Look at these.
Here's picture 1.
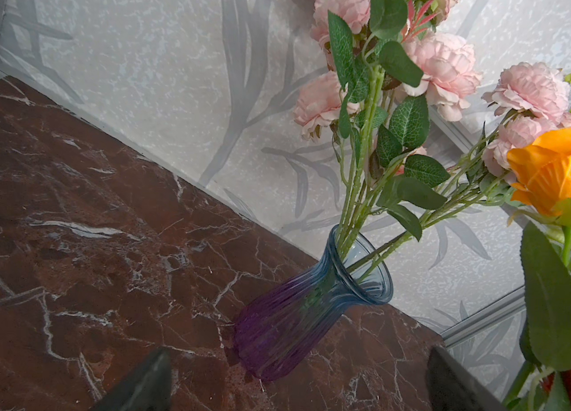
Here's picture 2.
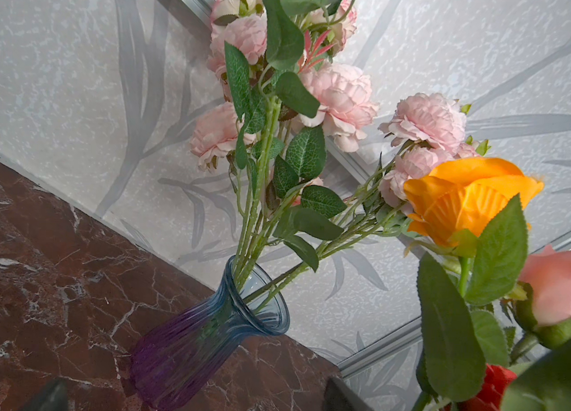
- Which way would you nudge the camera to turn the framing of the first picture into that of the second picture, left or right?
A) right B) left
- A)
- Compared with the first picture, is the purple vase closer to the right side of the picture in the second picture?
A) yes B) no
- B)
